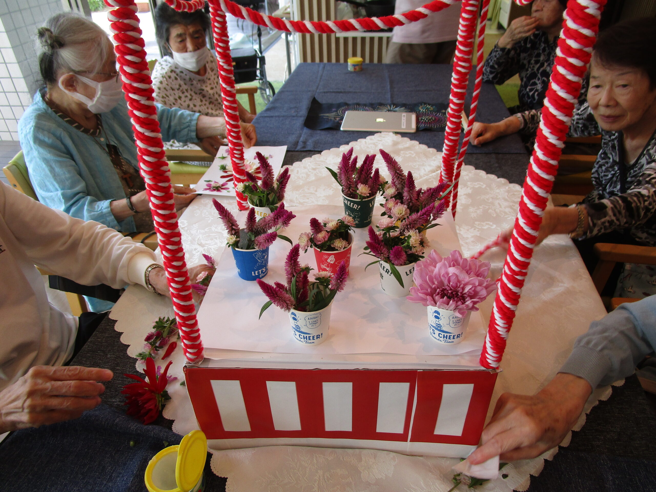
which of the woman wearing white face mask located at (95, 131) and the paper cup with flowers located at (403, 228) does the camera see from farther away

The woman wearing white face mask

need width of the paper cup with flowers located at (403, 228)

0.12 m

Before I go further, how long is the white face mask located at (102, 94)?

0.17 m

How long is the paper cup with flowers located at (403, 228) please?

0.21 m

